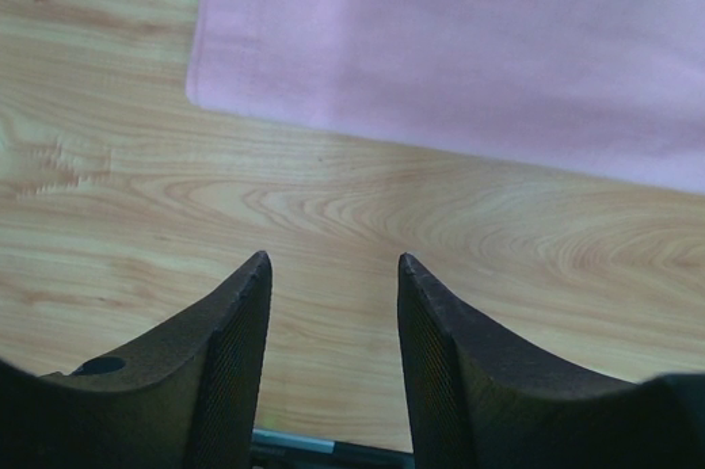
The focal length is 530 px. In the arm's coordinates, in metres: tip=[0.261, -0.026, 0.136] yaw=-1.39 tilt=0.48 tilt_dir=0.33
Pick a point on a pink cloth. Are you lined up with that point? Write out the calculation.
Pink cloth: pixel (389, 3)
Spot straight below the gripper: (355, 142)
Offset right in the picture ~ 0.014 m
Offset up in the picture ~ 0.067 m
Picture right, in the arm's axes = (cos(yaw), sin(yaw)) = (cos(-1.39), sin(-1.39)) = (0.180, -0.984)
Picture up, in the arm's axes = (-sin(yaw), cos(yaw)) = (0.984, 0.180)
Move = offset right * picture right + offset up * picture up = 0.014 * (0.180, -0.984) + 0.067 * (0.984, 0.180) = (0.068, -0.002) m
New position = tip + move = (0.261, -0.026) + (0.068, -0.002) = (0.329, -0.028) m
Distance to move = sqrt(0.068**2 + (-0.002)**2) = 0.068 m
Lined up (within 0.02 m)? 0.068 >= 0.02, so no
